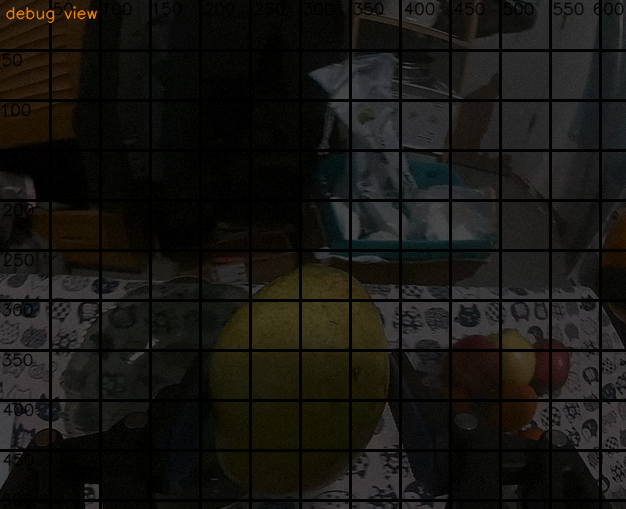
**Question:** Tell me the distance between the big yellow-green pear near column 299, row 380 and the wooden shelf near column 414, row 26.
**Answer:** Around 0.804 meters.

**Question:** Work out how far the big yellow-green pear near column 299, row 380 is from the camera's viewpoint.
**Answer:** Close to 0.080 meters.

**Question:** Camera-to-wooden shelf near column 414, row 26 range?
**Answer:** 0.605 meters, roughly.

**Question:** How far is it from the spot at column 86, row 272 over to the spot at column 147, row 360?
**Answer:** My estimate is 0.689 meters.

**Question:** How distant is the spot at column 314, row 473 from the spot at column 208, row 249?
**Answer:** Somewhere around 0.780 meters.

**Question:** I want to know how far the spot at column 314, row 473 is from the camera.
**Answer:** It's roughly 0.079 meters from the lens.

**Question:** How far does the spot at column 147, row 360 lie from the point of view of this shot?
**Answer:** Somewhere near 0.326 meters.

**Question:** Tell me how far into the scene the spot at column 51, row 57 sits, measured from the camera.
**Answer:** Roughly 0.411 meters from the viewpoint.

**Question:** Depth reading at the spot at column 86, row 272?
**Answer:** The depth is 0.812 meters.

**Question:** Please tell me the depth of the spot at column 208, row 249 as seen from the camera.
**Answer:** 0.809 meters, roughly.

